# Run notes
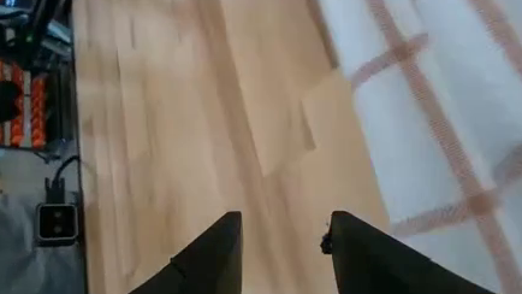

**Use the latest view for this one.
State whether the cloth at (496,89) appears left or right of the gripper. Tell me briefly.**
Right, no doubt.

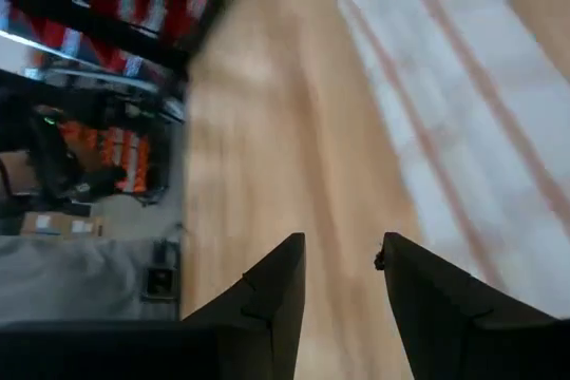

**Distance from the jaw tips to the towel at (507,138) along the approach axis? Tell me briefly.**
Approximately 9.0 centimeters.

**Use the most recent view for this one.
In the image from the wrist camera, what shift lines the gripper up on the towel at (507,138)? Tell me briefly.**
It needs 9.6 centimeters to the right and 1.7 centimeters up.

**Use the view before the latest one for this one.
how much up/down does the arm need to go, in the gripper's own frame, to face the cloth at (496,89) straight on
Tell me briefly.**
Offset is 3.2 centimeters up.

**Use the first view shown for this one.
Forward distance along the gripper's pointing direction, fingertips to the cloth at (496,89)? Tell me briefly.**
I'd say 4.0 centimeters.

